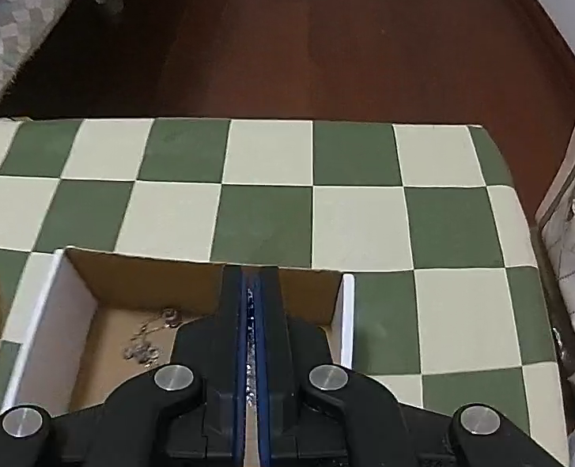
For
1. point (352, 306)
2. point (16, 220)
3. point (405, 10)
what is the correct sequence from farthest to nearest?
point (405, 10) > point (16, 220) > point (352, 306)

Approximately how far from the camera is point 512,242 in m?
0.371

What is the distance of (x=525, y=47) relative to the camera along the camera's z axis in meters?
1.282

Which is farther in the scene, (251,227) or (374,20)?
(374,20)

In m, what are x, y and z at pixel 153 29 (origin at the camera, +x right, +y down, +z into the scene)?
(-0.400, -0.603, 1.326)

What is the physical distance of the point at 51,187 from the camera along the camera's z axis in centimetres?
40.5

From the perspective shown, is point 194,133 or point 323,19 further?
point 323,19

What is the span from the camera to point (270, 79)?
1186 millimetres

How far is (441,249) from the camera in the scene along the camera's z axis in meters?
0.369

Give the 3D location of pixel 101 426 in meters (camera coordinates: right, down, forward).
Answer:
(-0.028, 0.031, 0.069)

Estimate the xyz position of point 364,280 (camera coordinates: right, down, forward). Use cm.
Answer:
(5.6, 3.5, 35.6)

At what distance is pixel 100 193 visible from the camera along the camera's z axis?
1.321 feet

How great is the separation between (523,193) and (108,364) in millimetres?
937

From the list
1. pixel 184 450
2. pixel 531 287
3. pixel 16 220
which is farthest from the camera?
pixel 16 220

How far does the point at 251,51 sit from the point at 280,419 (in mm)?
1290

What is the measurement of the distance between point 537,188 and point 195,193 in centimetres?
86.5

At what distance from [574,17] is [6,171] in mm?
1361

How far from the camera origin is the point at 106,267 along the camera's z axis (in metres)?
0.297

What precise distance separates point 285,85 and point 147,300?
94.5cm

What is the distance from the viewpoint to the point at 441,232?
37.8cm

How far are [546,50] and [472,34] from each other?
247 millimetres

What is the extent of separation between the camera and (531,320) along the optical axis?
33.2 centimetres

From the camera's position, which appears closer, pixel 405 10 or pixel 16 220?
pixel 16 220
